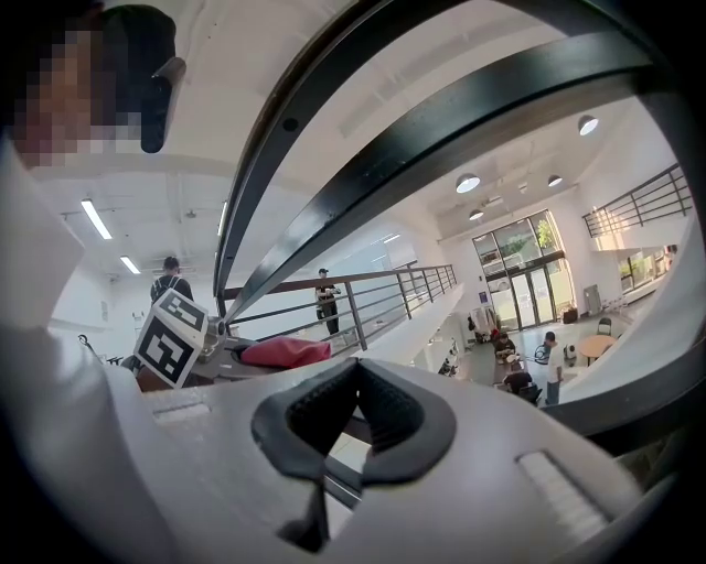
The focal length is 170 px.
- the spot at pixel (406,242) observed depth: 467 centimetres
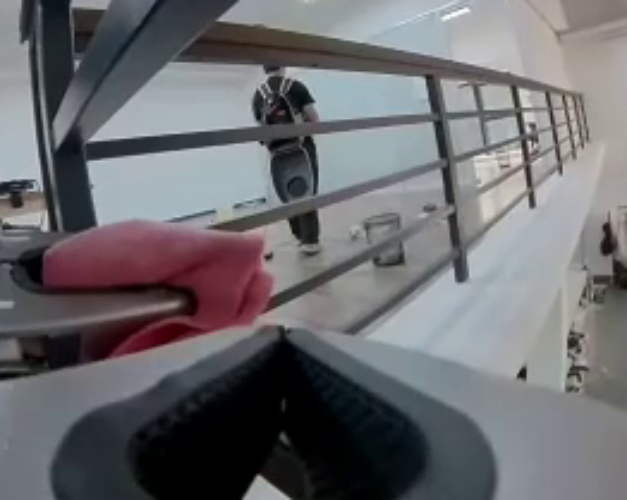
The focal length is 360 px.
- the spot at pixel (467,283) observed depth: 144 centimetres
